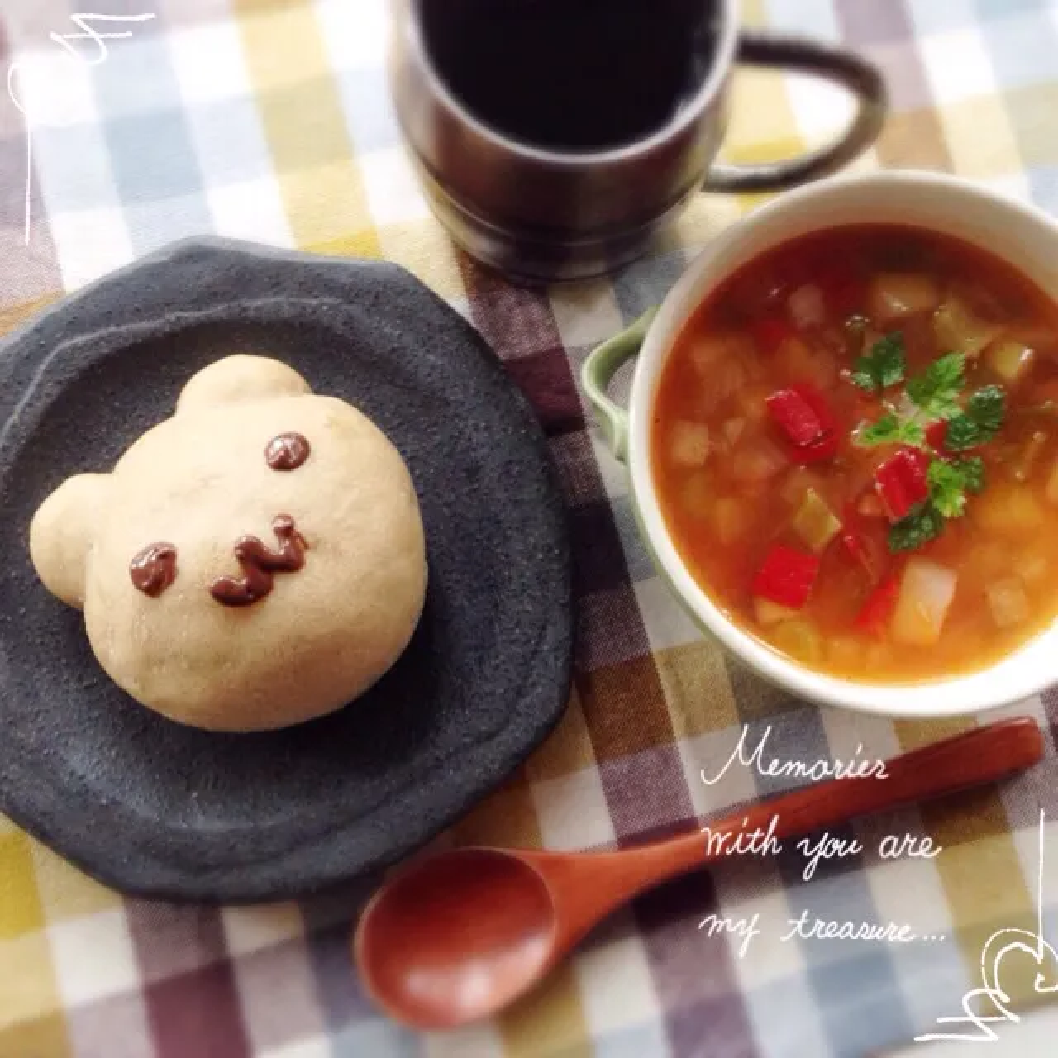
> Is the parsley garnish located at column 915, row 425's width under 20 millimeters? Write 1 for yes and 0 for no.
0
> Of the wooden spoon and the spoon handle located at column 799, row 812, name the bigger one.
The wooden spoon comes out bigger.
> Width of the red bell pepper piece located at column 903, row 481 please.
13 millimeters wide.
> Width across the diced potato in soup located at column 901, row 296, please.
Around 10 millimeters across.
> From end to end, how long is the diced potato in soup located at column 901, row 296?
It comes to about 17 millimeters.
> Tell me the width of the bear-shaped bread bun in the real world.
Roughly 86 millimeters.
